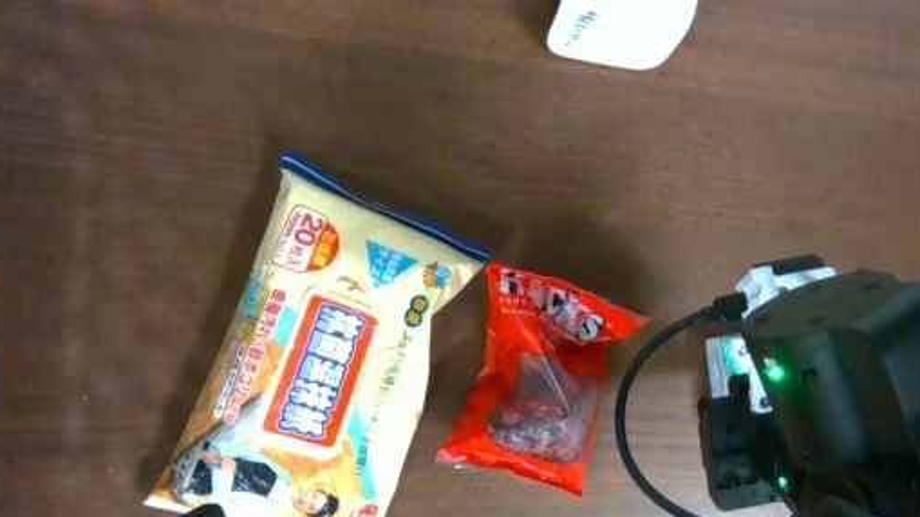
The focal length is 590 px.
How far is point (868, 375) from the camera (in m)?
0.20
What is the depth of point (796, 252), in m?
0.47
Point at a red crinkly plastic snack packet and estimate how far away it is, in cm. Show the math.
Location: (526, 427)
Edges: (518, 474), (570, 284)
Size in pixels = sqrt((570 - 518)**2 + (474 - 284)**2) = 197 px
True size ~ 12.4 cm
Distance = focal length * true size / size in pixels = 590 * 12.4 / 197 = 37.1 cm
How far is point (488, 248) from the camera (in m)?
0.41
